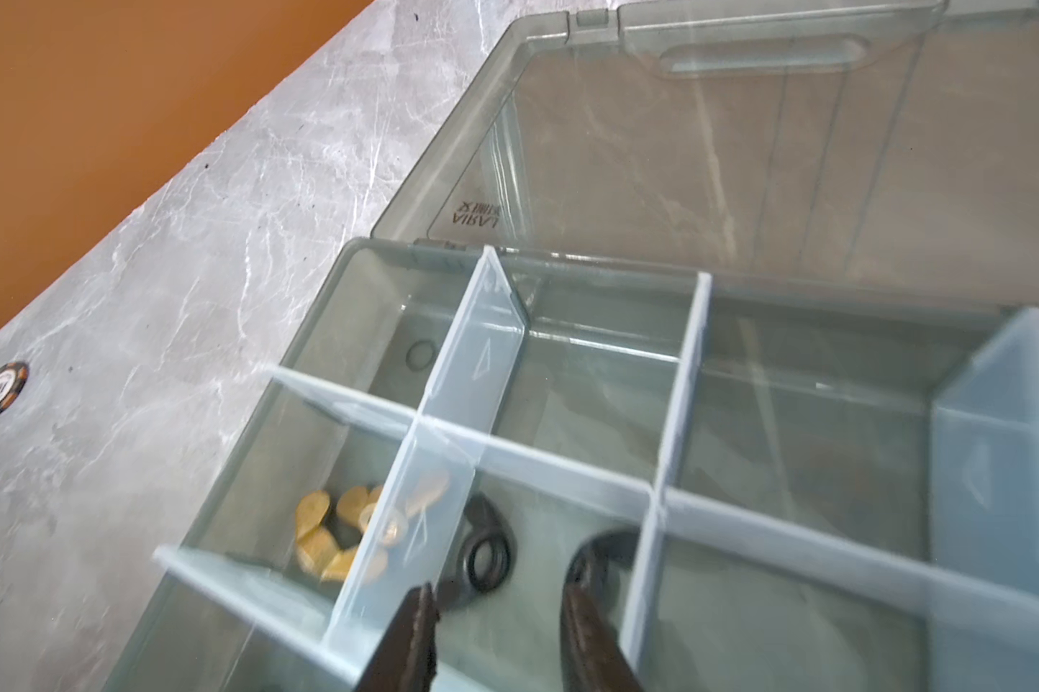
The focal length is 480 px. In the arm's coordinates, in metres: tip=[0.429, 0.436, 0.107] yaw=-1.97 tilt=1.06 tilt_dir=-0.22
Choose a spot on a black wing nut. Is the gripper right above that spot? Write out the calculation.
Black wing nut: at (483, 551)
Spot straight below the gripper: (565, 631)
Gap right in the image: about -0.025 m
Gap up in the image: about 0.023 m
Image right, in the arm's axes = (cos(yaw), sin(yaw)) = (cos(-1.97), sin(-1.97)) = (-0.389, -0.921)
Image up, in the arm's axes = (-sin(yaw), cos(yaw)) = (0.921, -0.389)
Move = gap right * image right + gap up * image up = -0.025 * (-0.389, -0.921) + 0.023 * (0.921, -0.389) = (0.031, 0.014) m
Goal = tip + move = (0.429, 0.436) + (0.031, 0.014) = (0.460, 0.450) m
Length of the move = sqrt(0.031^2 + 0.014^2) = 0.034 m
Lined up (within 0.02 m)? 0.034 >= 0.02, so no
